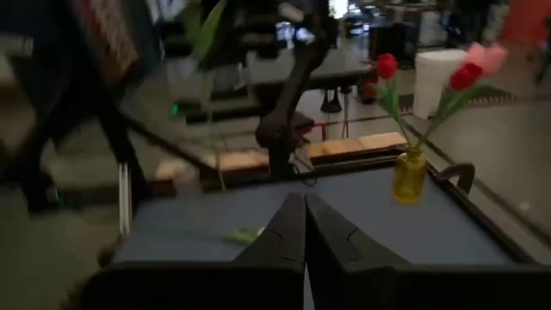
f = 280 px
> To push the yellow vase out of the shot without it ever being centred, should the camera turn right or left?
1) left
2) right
1
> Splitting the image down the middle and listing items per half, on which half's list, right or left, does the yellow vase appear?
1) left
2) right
2
